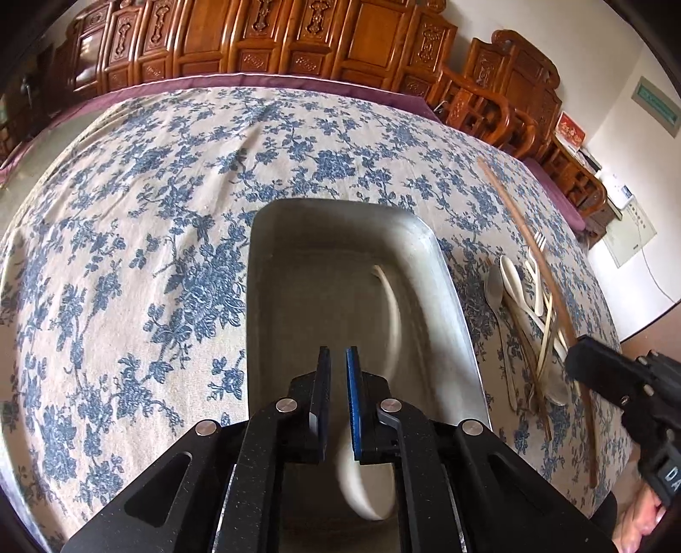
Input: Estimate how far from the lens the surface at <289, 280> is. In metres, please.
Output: 0.191
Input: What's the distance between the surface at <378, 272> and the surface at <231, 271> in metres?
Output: 0.116
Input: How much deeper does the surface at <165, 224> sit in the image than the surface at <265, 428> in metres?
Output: 0.121
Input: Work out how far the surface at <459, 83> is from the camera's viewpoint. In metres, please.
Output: 0.689
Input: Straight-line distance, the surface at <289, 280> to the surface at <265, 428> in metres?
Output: 0.133
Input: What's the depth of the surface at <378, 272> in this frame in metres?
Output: 0.212
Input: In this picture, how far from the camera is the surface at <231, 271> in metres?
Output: 0.185
